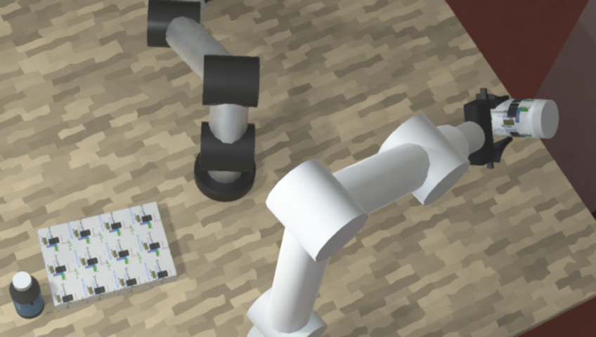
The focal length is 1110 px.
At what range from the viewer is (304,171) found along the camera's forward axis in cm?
141.2

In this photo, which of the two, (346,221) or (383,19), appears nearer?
(346,221)

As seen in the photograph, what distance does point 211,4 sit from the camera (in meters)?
2.295

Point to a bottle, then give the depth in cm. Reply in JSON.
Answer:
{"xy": [27, 295], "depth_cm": 186.9}

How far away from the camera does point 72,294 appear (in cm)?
194.7

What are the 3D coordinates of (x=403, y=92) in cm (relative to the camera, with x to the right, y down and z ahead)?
(21.4, -15.4, 224.5)

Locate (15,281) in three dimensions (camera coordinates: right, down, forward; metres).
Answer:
(-0.470, 0.189, 1.850)

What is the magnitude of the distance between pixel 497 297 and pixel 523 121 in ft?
1.430

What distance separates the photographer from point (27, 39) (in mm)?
2212

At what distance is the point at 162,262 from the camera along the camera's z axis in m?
1.991

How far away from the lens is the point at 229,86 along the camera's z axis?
190.3 cm

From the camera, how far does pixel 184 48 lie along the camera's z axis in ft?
6.537

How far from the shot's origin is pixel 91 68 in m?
2.197

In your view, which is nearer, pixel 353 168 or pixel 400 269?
pixel 353 168

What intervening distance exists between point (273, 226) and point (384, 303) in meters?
0.251

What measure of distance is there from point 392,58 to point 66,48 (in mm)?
658

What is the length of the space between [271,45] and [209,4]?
0.523 feet

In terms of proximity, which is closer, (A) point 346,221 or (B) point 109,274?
(A) point 346,221
